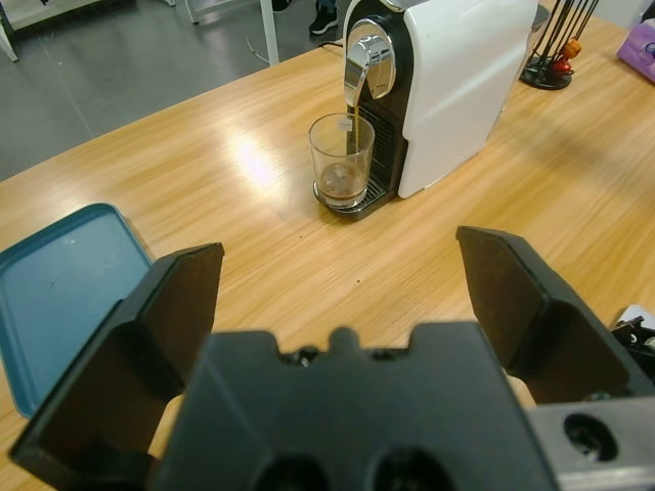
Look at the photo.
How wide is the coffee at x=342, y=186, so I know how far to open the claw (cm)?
5.5 cm or so.
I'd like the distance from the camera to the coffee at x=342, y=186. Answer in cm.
I'd estimate 35.2 cm.
